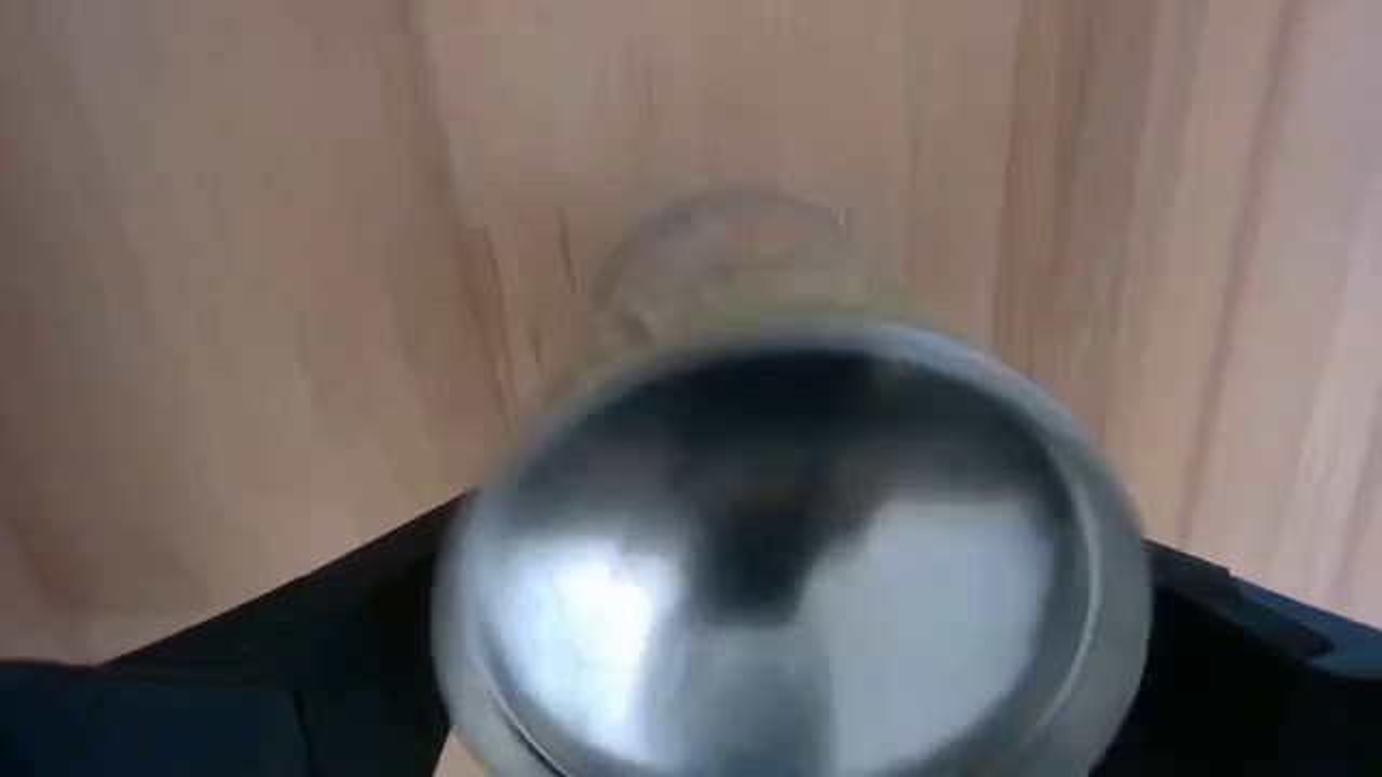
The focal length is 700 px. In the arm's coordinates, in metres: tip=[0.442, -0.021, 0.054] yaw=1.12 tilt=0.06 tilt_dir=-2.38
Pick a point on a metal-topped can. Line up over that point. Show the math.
Metal-topped can: pixel (787, 538)
Spot straight below the gripper: (751, 511)
Error right in the picture: about 0.001 m
Error up in the picture: about 0.018 m (measured parallel to the ground, though from here the point appears below the landing spot)
Picture right, in the arm's axes = (cos(yaw), sin(yaw)) = (cos(1.12), sin(1.12)) = (0.436, 0.900)
Picture up, in the arm's axes = (-sin(yaw), cos(yaw)) = (-0.900, 0.436)
Move = error right * picture right + error up * picture up = 0.001 * (0.436, 0.900) + 0.018 * (-0.900, 0.436) = (-0.016, 0.009) m
Goal = tip + move = (0.442, -0.021) + (-0.016, 0.009) = (0.426, -0.012) m
Distance to move = sqrt((-0.016)^2 + 0.009^2) = 0.018 m
Lined up already (within 0.02 m)? 0.018 < 0.02, so yes
